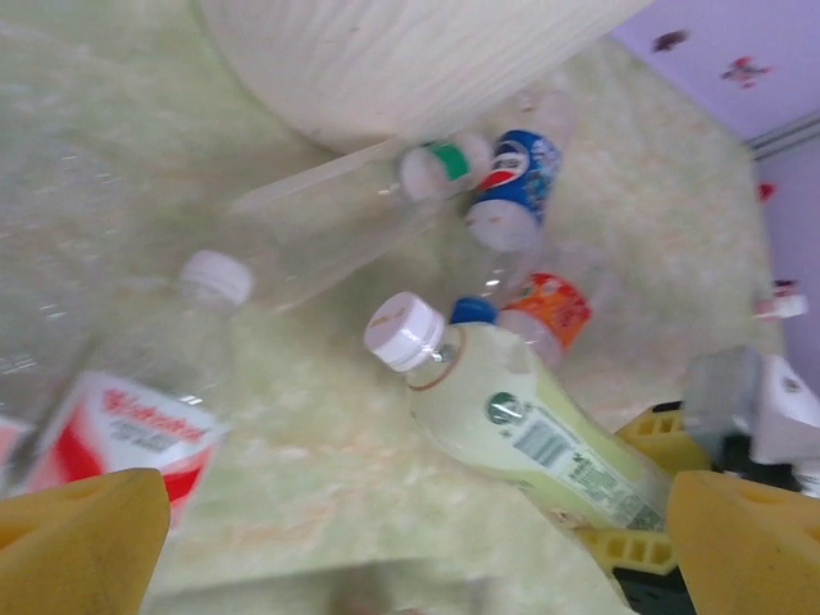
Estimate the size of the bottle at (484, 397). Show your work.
Physical size: about 15.1 cm
Endpoints: (384, 304), (625, 527)
Size in the image = sqrt((625 - 384)^2 + (527 - 304)^2) = 328 px
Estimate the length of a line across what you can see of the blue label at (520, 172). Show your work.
Physical size: about 4.8 cm
Endpoints: (494, 163), (552, 185)
Size in the image = sqrt((552 - 494)^2 + (185 - 163)^2) = 62 px
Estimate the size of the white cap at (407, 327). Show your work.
Physical size: about 2.9 cm
Endpoints: (381, 359), (427, 304)
Size in the image = sqrt((427 - 381)^2 + (359 - 304)^2) = 72 px
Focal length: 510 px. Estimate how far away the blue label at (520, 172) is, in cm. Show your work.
Distance = focal length * physical size / size in the image = 510 * 4.8 / 62 = 39.5 cm
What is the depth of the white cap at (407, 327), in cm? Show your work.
Distance = focal length * physical size / size in the image = 510 * 2.9 / 72 = 20.5 cm
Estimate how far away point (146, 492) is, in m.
0.088
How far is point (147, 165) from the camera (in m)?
0.273
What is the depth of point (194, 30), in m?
0.305
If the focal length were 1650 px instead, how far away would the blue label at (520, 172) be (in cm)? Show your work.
Distance = focal length * physical size / size in the image = 1650 * 4.8 / 62 = 127.7 cm
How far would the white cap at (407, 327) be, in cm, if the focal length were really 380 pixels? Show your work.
Distance = focal length * physical size / size in the image = 380 * 2.9 / 72 = 15.3 cm
